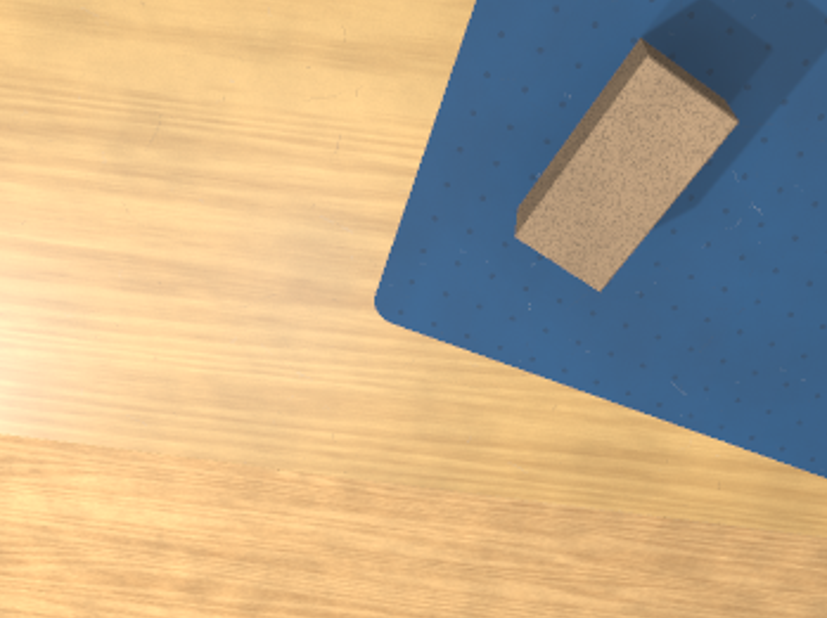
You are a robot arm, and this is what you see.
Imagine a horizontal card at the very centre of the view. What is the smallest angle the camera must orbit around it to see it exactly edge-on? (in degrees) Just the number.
63
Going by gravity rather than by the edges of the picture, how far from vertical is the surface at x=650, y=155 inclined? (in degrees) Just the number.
90
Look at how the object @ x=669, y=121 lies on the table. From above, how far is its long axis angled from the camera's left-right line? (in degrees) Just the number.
59
